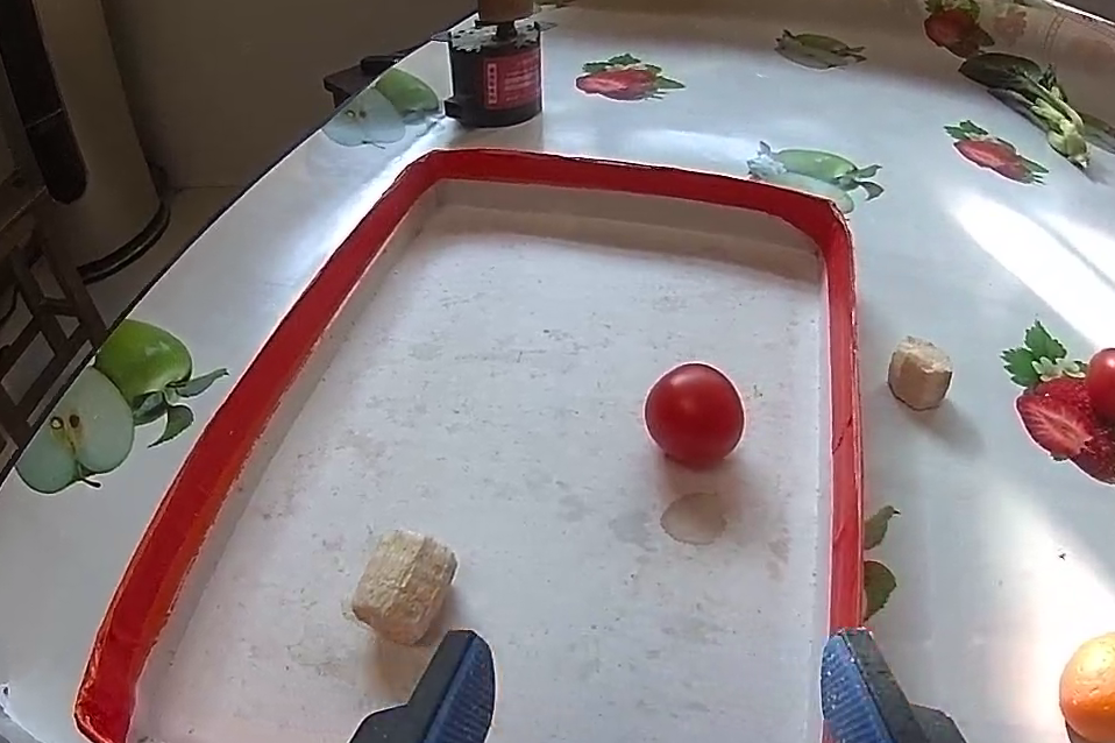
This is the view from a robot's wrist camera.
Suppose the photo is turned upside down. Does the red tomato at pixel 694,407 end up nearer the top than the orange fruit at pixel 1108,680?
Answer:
no
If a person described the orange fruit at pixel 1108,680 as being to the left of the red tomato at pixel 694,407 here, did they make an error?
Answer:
yes
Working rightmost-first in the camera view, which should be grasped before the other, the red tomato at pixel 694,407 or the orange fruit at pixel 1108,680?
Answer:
the orange fruit
